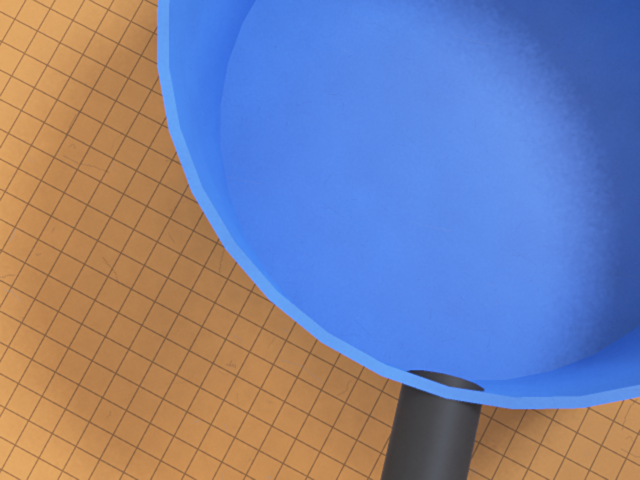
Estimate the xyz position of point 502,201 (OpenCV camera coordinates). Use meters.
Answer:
(0.067, -0.014, 0.392)

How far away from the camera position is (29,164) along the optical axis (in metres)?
0.40

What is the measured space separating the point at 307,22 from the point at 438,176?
75mm

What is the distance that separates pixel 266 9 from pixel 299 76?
0.03 metres

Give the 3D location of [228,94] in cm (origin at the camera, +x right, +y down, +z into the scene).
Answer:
(-3.4, -5.4, 39.8)

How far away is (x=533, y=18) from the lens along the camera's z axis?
1.314 ft

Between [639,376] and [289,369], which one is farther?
[289,369]

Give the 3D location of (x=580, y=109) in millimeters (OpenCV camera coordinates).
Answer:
(96, -48, 396)

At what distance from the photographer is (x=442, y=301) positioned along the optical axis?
388 millimetres

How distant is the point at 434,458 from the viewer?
27.0 cm

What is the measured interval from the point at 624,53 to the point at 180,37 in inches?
7.05

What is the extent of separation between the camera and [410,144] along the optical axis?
39.5cm

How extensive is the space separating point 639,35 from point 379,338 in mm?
148

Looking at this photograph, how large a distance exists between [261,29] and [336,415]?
0.475 feet

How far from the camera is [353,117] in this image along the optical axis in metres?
0.40

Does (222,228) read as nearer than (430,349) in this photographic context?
Yes

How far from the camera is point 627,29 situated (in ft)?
1.31

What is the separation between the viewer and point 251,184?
15.49 inches

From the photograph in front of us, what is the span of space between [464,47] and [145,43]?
119mm

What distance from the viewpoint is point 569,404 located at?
274 millimetres
